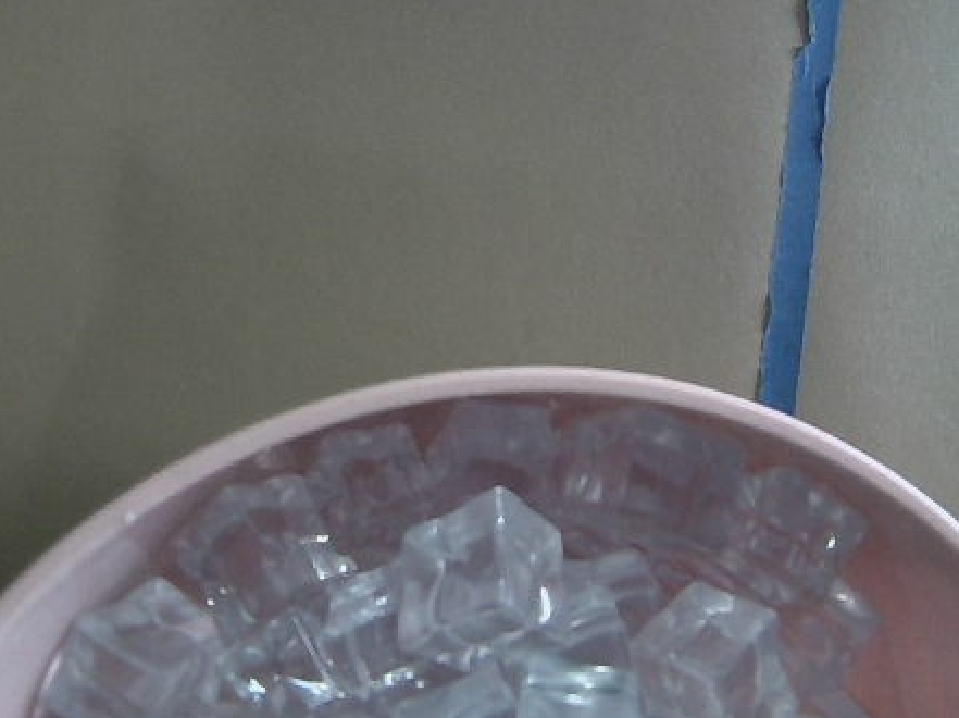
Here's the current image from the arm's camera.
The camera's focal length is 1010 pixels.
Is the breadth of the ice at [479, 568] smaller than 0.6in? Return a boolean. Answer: False
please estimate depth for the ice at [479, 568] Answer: 6.7in.
